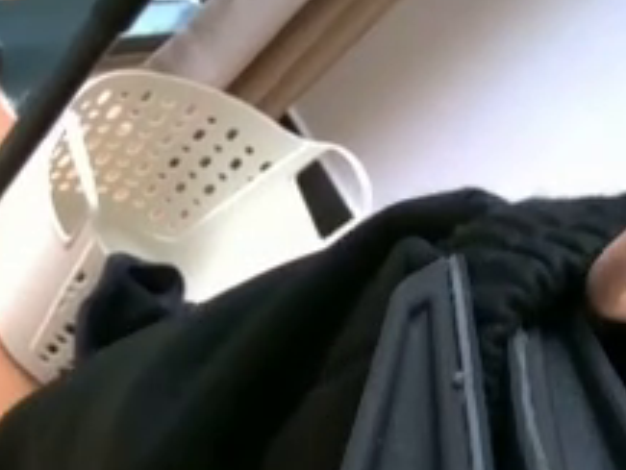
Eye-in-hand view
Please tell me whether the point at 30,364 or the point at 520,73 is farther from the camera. The point at 520,73
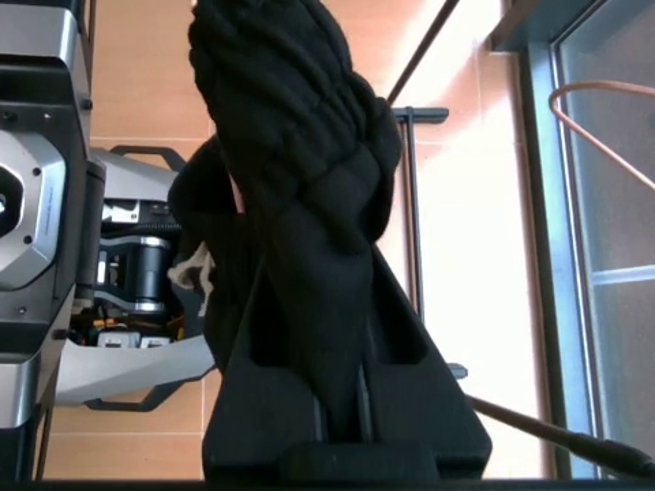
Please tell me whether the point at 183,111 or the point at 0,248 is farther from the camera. The point at 183,111
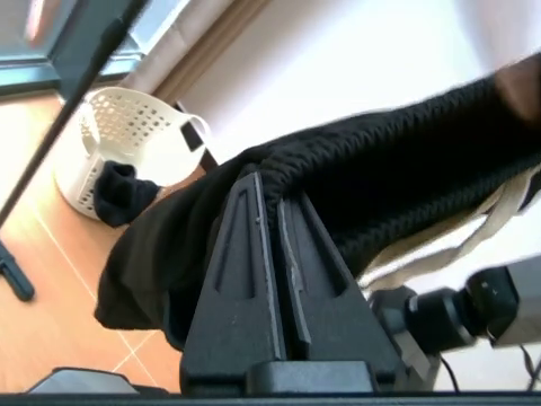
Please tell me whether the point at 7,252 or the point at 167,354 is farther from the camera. The point at 167,354
